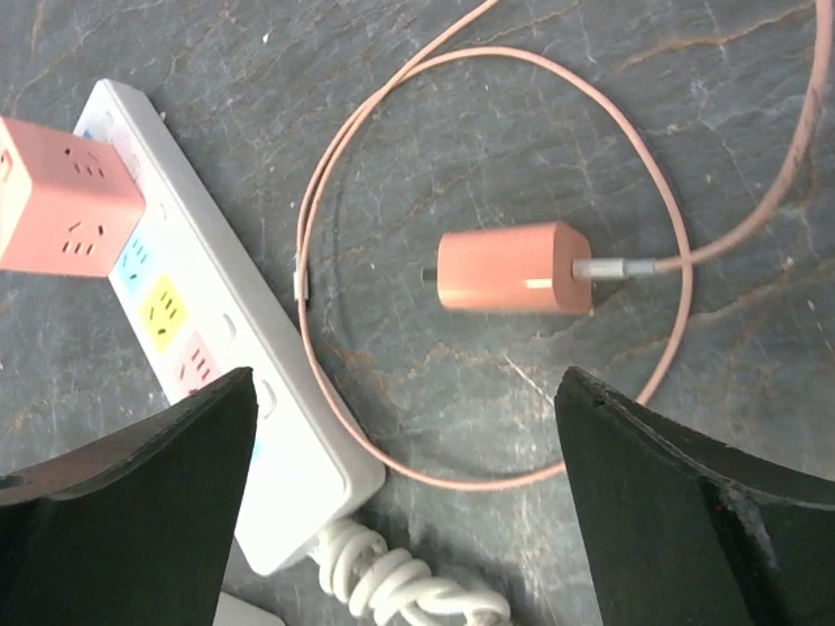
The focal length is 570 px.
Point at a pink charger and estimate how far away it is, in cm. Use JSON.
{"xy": [55, 205], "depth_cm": 28.0}
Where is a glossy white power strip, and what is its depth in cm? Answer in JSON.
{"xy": [205, 313], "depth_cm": 28.4}
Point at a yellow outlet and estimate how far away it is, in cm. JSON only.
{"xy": [163, 307], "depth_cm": 30.3}
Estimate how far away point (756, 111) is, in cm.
18.1
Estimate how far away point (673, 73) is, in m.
0.19
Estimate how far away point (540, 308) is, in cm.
18.2
